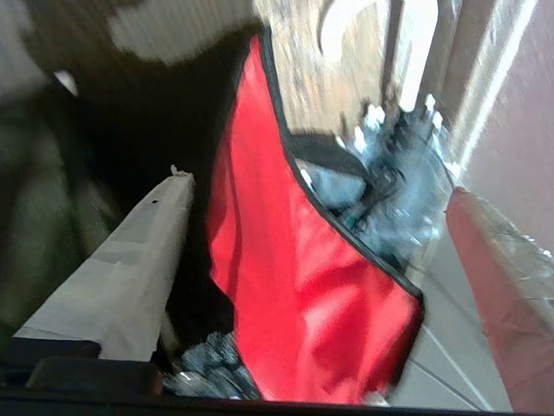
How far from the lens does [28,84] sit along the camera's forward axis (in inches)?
7.43

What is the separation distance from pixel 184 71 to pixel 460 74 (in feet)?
0.709

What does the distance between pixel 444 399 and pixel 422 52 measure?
63.0 cm

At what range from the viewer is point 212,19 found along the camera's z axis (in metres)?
0.215

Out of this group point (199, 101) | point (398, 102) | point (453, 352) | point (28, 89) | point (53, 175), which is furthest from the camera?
point (453, 352)

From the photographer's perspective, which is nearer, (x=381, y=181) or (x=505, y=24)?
(x=505, y=24)

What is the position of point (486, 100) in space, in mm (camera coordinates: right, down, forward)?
(172, -88, 303)

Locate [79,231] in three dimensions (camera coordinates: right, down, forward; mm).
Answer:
(-72, 9, 139)

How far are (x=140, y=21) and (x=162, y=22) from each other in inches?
0.45

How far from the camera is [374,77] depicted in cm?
32.4

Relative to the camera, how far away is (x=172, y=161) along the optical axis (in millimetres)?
274

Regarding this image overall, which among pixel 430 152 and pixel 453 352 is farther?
pixel 453 352

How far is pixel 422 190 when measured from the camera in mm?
413

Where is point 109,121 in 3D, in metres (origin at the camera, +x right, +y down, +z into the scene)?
(-0.099, -0.052, 0.226)

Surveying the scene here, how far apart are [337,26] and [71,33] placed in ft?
0.551

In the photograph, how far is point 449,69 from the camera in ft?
0.989

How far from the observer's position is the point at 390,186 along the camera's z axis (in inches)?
15.97

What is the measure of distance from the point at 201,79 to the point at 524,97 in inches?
9.29

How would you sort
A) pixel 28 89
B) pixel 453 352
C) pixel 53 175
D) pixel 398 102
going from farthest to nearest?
pixel 453 352, pixel 398 102, pixel 28 89, pixel 53 175

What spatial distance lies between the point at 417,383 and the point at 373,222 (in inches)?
16.36

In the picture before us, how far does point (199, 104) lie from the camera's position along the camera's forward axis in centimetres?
25.0

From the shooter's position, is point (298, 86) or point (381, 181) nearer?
point (298, 86)

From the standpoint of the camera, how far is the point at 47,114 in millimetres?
168
